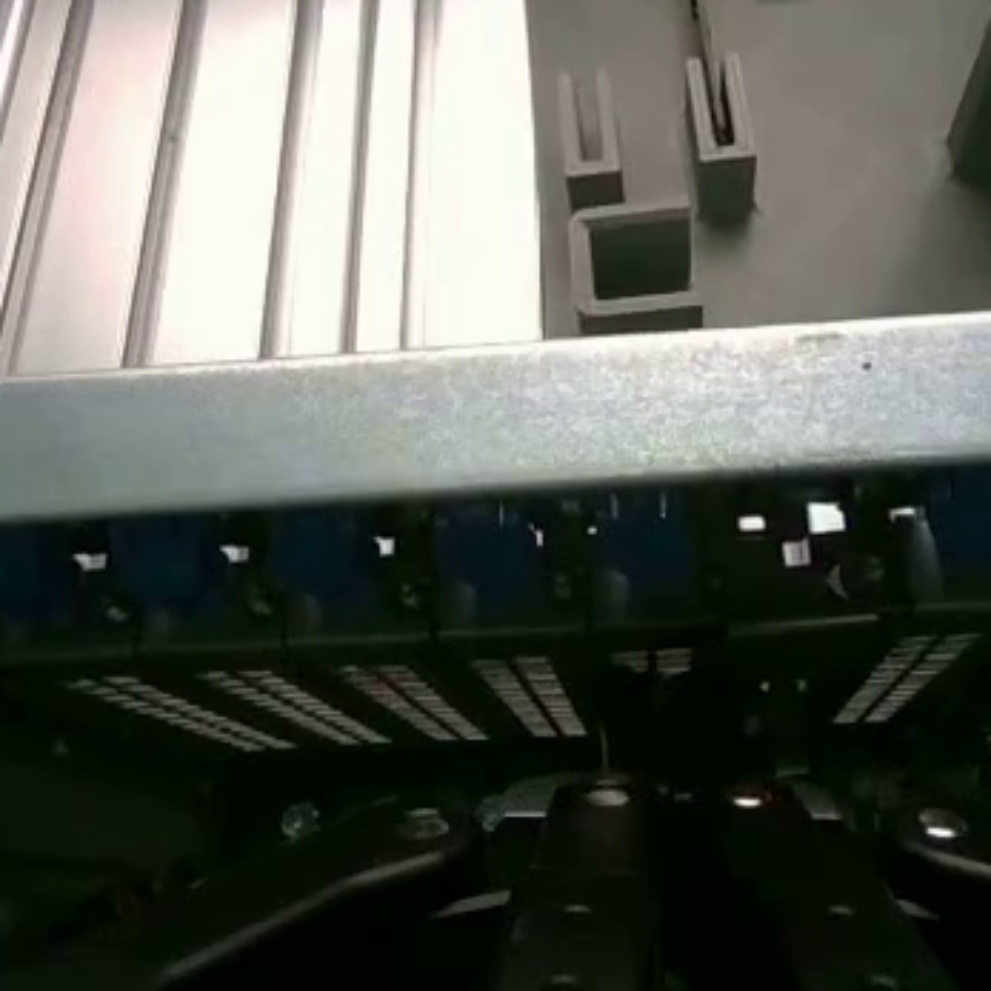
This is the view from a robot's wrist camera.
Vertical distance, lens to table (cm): 27.1
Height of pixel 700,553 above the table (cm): 12.4
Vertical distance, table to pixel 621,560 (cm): 12.9
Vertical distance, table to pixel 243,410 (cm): 16.6
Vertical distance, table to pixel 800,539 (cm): 12.3
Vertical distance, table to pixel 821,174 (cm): 0.0
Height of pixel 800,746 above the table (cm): 2.0
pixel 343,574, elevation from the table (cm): 13.1
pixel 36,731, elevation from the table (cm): 9.6
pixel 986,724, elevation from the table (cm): 1.6
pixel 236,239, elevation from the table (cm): 0.0
